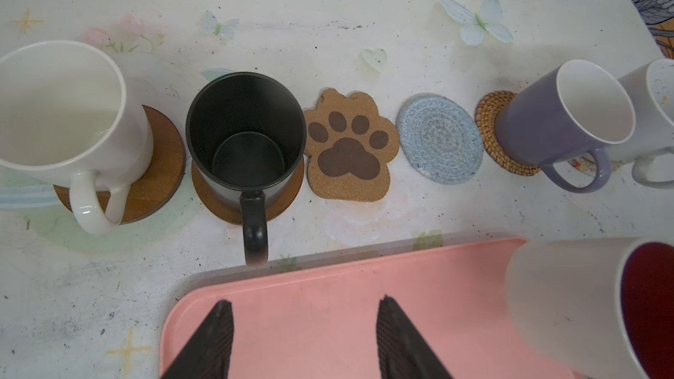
From the fingertips, the distance to the free round grey-blue woven coaster located at column 438, row 139 comes to 30 cm.
The off-center distance of the tan cork paw-shaped coaster located at column 349, row 151 from the gripper centerline is 4 cm to the right.
In the wrist view, the vertical jog that puts the tool tip in line with the large pink tray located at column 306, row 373 is 18 cm down.
The forward distance from the fingertips along the gripper's pointing direction to the large pink tray is 8 cm.
